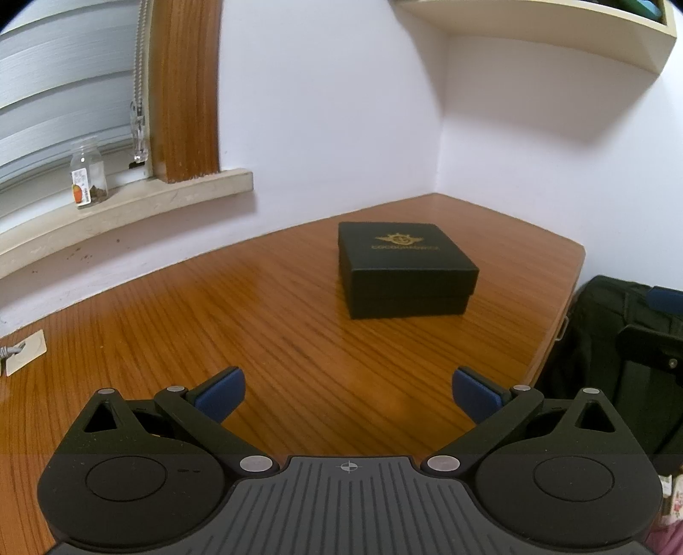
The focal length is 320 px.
Would you say the spot at [216, 435] is behind the stone windowsill near [127, 205], depth-wise, from the camera's view? Yes or no? no
Would you say the wooden desk near [255, 308] is behind the spot at [369, 404], depth-wise, from the camera's view? Yes or no? yes
Would you say the spot at [384, 265] is behind the spot at [575, 259], depth-wise, from the camera's view? Yes or no? no
Would you say the spot at [551, 264] is behind the spot at [438, 372], depth-wise, from the camera's view? Yes or no? yes
